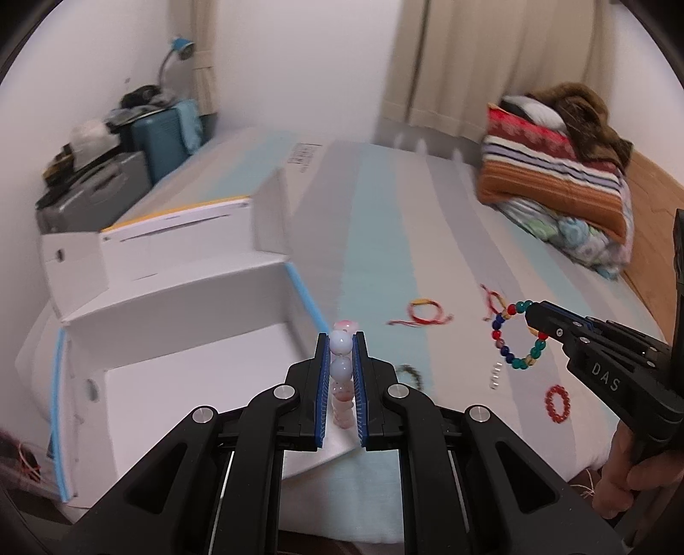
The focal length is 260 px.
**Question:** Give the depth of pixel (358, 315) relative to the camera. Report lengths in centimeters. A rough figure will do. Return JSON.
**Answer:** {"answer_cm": 43}

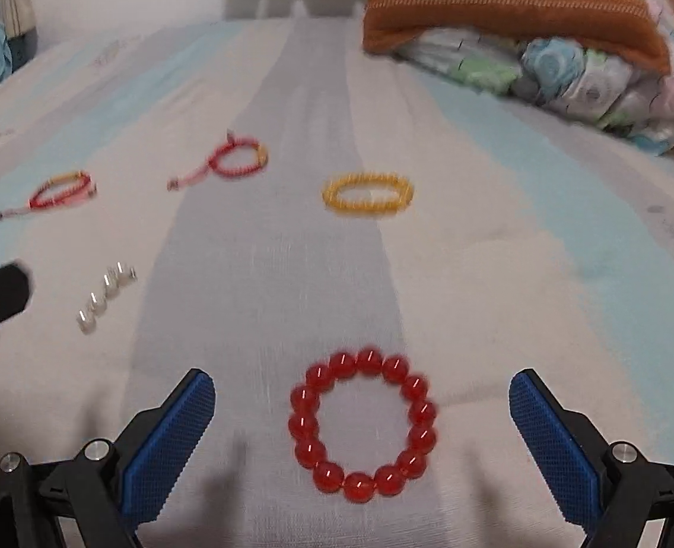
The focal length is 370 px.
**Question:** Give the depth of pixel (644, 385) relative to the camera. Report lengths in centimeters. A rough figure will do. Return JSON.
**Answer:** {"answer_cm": 17}

